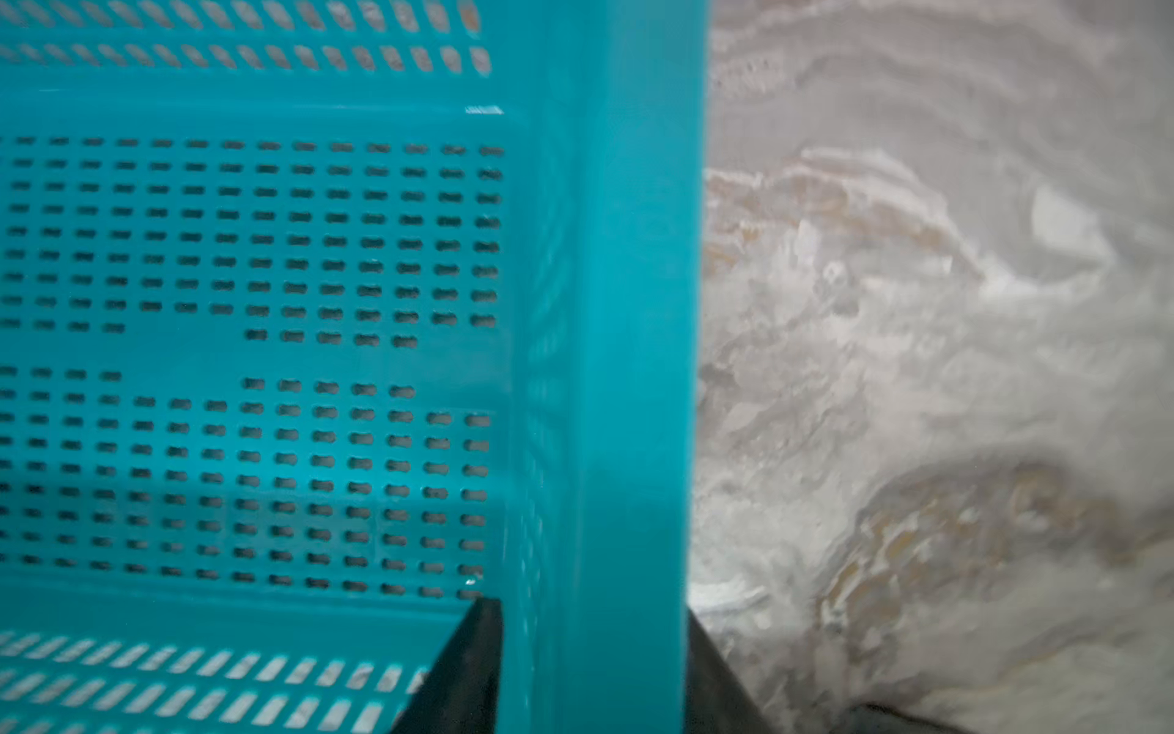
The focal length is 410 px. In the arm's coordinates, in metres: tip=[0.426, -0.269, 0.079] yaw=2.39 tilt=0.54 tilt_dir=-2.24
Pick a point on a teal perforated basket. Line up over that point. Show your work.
Teal perforated basket: at (348, 220)
Spot straight below the gripper: (588, 523)
Gap right in the image ≈ -0.084 m
Gap up in the image ≈ 0.105 m
Image right, in the arm's axes = (cos(yaw), sin(yaw)) = (cos(2.39), sin(2.39)) = (-0.731, 0.683)
Image up, in the arm's axes = (-sin(yaw), cos(yaw)) = (-0.683, -0.731)
Move = gap right · image right + gap up · image up = -0.084 · (-0.731, 0.683) + 0.105 · (-0.683, -0.731) = (-0.010, -0.134) m
Goal = tip + move = (0.426, -0.269) + (-0.010, -0.134) = (0.416, -0.403) m
Distance to move = √((-0.010)² + (-0.134)²) = 0.134 m
Lined up already (within 0.02 m)? 0.134 ≥ 0.02, so no
